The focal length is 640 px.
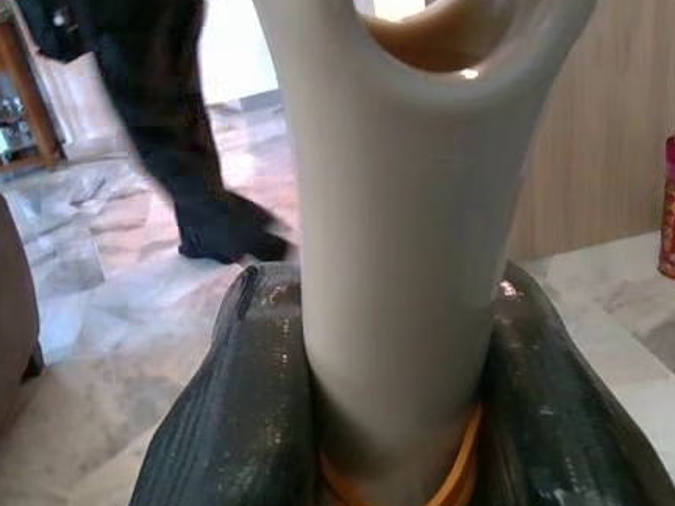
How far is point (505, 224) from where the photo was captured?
0.203ft

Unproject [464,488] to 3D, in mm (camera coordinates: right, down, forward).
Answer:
(14, 26, 71)

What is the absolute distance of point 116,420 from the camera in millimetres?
1338

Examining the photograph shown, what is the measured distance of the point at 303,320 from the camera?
67mm

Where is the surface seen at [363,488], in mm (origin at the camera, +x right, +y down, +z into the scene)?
(3, 26, 72)

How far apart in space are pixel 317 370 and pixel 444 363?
13 mm

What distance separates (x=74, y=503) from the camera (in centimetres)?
116.2

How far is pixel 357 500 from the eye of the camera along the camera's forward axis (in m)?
0.07

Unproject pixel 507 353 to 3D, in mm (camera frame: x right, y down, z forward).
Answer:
(18, 11, 69)

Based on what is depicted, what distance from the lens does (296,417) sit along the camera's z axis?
0.06 m

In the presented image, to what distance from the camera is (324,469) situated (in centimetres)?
7.2

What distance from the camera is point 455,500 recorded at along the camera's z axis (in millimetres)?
71

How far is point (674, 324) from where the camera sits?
4.250 feet
